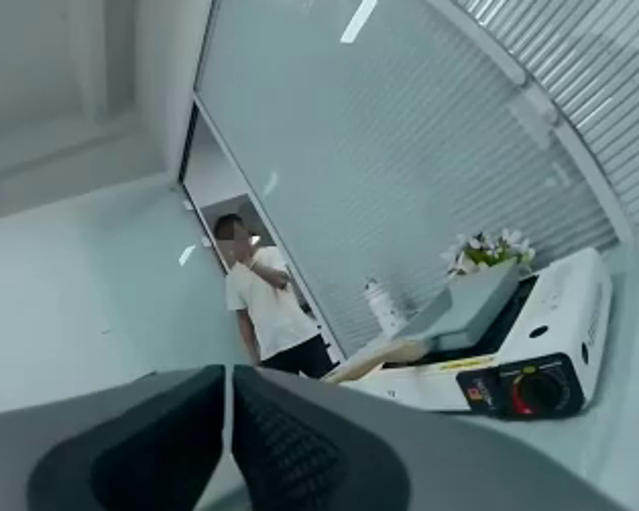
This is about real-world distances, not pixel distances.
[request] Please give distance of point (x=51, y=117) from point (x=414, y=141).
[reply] About 3098 mm
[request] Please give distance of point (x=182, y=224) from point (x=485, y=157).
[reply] About 2110 mm
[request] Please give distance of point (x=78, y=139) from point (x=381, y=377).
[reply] About 3020 mm
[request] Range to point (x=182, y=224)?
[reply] About 2224 mm
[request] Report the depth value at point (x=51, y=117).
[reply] About 1962 mm
